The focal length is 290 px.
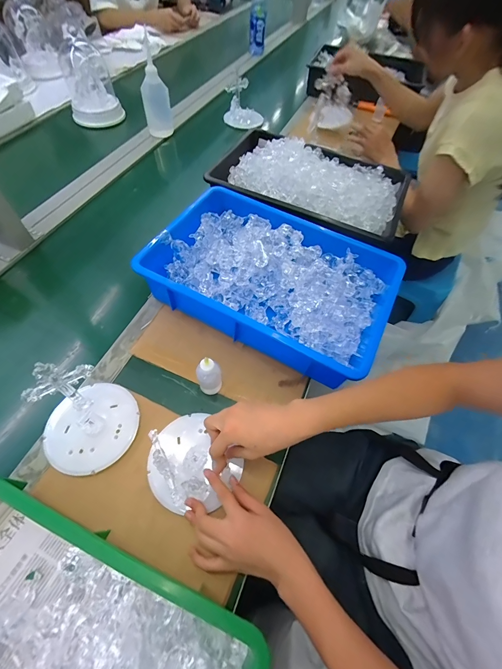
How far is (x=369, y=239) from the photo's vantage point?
0.559 metres

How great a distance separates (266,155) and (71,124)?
2.497 ft

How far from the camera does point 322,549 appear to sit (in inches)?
19.40

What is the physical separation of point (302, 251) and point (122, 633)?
1.884 feet

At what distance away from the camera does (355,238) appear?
0.556 m

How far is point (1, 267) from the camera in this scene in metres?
0.593

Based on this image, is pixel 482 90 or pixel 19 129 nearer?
pixel 482 90

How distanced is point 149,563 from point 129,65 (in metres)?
1.622

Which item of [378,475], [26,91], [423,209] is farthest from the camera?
[26,91]

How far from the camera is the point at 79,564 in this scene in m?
0.330

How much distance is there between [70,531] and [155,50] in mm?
1923

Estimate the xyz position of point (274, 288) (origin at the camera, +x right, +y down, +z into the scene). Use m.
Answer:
(0.043, -0.084, 0.545)

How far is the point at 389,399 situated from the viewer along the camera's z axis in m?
0.355

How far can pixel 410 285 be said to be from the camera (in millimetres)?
1006

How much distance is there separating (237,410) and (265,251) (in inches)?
12.77

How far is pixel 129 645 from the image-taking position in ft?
0.949

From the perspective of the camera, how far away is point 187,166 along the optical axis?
102.6cm

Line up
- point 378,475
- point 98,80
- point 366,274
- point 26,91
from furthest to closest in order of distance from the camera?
point 26,91, point 98,80, point 366,274, point 378,475

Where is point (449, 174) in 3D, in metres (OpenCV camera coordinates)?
(0.449, -0.361, 0.664)

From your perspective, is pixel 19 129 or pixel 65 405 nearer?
pixel 65 405

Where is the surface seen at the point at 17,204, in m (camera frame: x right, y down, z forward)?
(-0.812, -0.452, 1.022)

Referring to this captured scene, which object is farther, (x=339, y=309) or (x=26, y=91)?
(x=26, y=91)

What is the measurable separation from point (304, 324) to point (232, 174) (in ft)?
1.386
